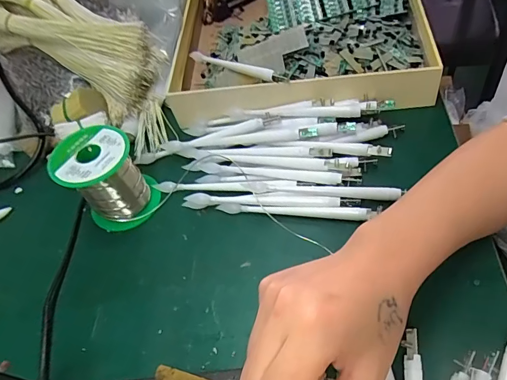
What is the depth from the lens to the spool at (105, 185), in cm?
36.0
